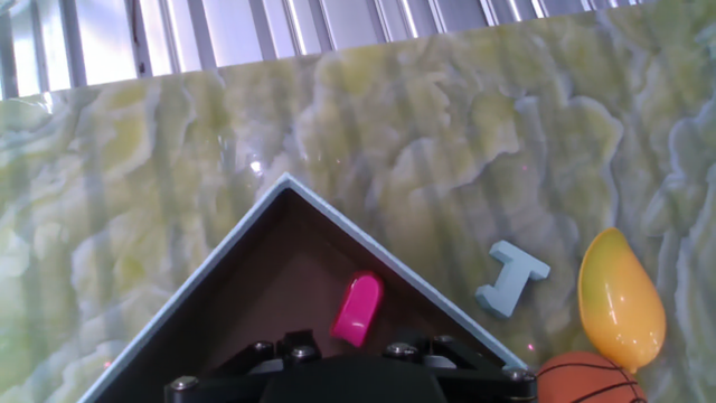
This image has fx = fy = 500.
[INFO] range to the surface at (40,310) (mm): 278
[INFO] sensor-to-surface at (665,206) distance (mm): 340
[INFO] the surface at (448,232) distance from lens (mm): 318
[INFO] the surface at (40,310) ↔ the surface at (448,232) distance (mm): 237
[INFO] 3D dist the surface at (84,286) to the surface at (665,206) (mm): 365
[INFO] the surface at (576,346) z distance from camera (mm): 309
